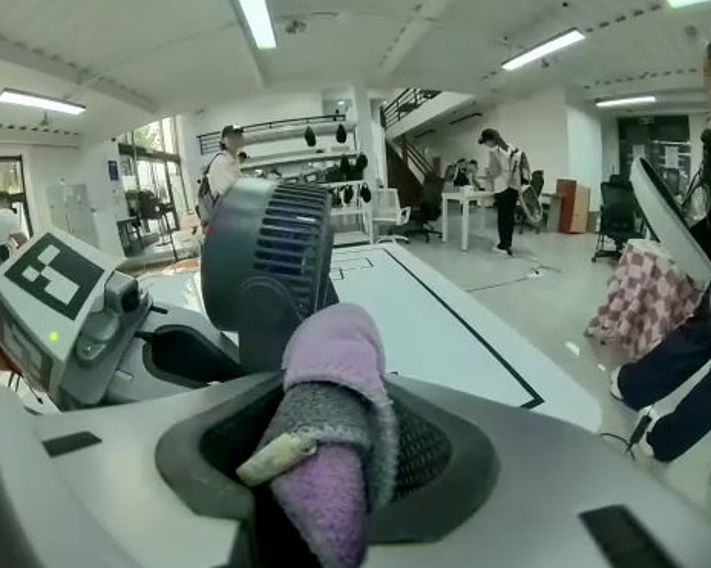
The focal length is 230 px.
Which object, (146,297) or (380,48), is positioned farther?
(380,48)

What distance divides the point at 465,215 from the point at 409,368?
3.197m

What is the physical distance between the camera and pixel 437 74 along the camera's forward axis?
9.854 feet

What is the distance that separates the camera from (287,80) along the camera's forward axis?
2.693 metres

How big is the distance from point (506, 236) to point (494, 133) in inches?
51.96

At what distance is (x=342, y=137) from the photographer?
8.970ft

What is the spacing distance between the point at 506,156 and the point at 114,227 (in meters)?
6.665

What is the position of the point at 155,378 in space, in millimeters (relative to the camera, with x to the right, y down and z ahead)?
(-134, 70, 121)

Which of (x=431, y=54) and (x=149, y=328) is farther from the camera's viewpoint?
(x=431, y=54)

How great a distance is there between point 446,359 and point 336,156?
3.294 m

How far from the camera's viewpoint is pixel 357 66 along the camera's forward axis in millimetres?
2746

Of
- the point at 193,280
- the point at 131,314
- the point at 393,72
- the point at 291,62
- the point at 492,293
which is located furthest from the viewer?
the point at 393,72

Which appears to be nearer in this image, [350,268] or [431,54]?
[350,268]

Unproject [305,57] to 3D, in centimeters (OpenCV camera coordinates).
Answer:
(-61.4, -315.9, 229.9)

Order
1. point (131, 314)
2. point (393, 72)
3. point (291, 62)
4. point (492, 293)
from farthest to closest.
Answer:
point (393, 72) → point (291, 62) → point (492, 293) → point (131, 314)

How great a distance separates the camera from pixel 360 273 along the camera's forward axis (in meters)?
0.485

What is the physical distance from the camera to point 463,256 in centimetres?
289.2

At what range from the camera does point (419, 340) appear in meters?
0.270

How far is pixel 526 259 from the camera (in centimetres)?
261.5

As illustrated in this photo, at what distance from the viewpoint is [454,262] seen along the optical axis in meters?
2.723

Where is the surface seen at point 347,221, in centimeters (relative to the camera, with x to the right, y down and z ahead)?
(-14.7, -118.7, 426.3)

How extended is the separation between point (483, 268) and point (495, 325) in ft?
8.372

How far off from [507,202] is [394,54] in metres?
2.563
